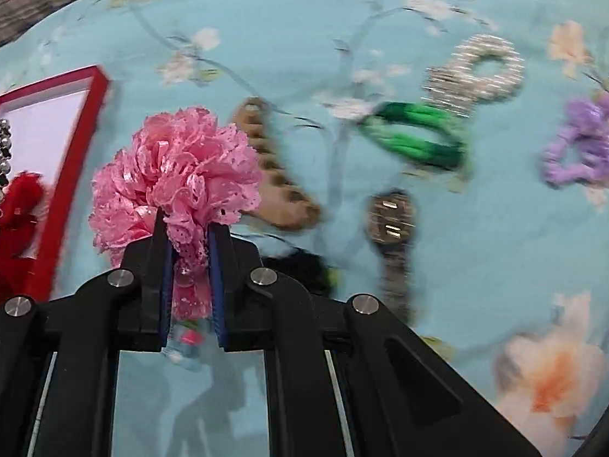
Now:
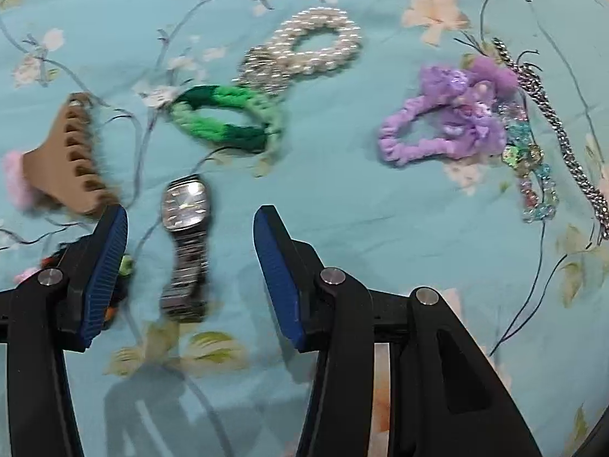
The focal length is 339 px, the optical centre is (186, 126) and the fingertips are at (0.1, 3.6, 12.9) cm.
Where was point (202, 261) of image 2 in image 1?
[408, 271]
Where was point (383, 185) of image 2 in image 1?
[548, 203]
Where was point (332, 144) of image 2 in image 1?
[507, 165]
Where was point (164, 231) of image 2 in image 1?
[367, 242]
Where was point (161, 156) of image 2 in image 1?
[358, 169]
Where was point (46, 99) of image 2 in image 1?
[205, 100]
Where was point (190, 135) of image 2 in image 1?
[385, 149]
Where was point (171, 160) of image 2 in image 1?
[367, 173]
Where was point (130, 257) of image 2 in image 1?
[335, 267]
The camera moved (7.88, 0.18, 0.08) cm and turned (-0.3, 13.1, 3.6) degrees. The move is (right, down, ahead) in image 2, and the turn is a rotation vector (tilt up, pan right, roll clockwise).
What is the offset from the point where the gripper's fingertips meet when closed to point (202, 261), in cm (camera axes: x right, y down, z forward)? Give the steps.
Match in image 1: (408, 271)
Lens distortion: too large to triangulate
Estimated depth ~ 15.9 cm
Right of the camera ~ 0.8 cm
Down from the camera ~ 6.7 cm
From the fingertips = (right, down, depth) - fingertips = (0.8, 6.7, 15.9) - (0.1, 3.6, 12.9) = (0.7, 3.1, 3.0) cm
Between the fingers? no
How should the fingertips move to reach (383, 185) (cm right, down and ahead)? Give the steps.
Match in image 1: (548, 203)
Lens distortion: too large to triangulate
Estimated depth ~ 14.2 cm
Right of the camera ~ 9.6 cm
Down from the camera ~ 2.8 cm
From the fingertips = (right, down, depth) - fingertips = (9.6, 2.8, 14.2) - (0.1, 3.6, 12.9) = (9.5, -0.8, 1.3) cm
Between the fingers? no
